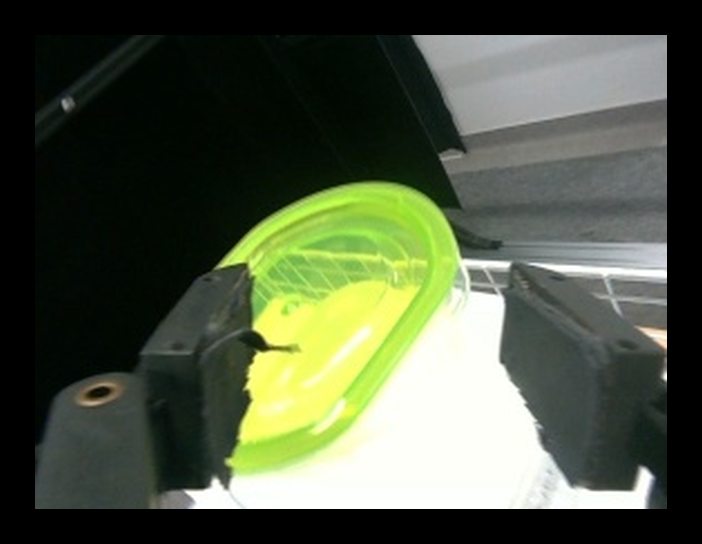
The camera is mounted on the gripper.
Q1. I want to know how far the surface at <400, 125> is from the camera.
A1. 4.5 feet.

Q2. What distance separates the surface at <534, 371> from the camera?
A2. 0.3 feet.

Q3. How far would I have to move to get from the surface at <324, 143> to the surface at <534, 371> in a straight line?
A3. 4.6 feet.

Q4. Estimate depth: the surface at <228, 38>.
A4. 3.8 feet.

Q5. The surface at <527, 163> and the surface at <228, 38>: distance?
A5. 3.6 feet.

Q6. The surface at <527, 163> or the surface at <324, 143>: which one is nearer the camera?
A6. The surface at <324, 143>.

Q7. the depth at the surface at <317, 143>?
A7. 4.6 feet.

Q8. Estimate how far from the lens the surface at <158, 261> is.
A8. 3.8 feet.

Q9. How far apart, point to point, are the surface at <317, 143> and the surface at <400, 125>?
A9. 0.8 feet.

